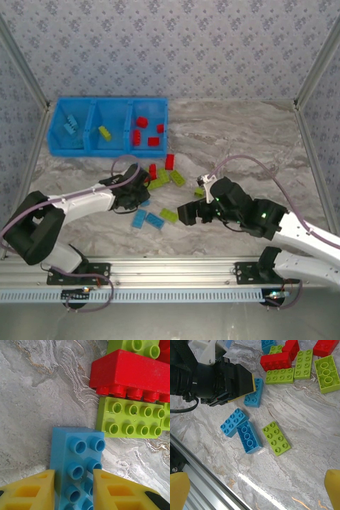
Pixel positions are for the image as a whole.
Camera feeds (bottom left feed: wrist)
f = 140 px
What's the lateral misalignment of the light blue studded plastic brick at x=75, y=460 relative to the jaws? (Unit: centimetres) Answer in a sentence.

The horizontal offset in the image from the tool tip to the light blue studded plastic brick at x=75, y=460 is 0.1 cm to the right.

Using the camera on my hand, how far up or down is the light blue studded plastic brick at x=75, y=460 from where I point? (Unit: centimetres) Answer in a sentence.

Relative to where the jaws point in the wrist view, the light blue studded plastic brick at x=75, y=460 is 1.4 cm up.

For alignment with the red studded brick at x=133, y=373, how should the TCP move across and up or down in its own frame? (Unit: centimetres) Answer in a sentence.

Relative to where the gripper currently aims, the red studded brick at x=133, y=373 lies 3.6 cm to the right and 6.4 cm up.

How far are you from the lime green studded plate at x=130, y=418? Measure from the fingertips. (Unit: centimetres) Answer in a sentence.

The lime green studded plate at x=130, y=418 is located 6.7 cm from the end effector's fingertips.

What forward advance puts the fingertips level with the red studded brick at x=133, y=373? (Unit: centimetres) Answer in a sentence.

The remaining forward travel before the fingers are even with the red studded brick at x=133, y=373 is 2.0 cm.

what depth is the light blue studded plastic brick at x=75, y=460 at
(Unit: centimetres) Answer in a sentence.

The light blue studded plastic brick at x=75, y=460 lies at roughly 8.7 cm from the camera.

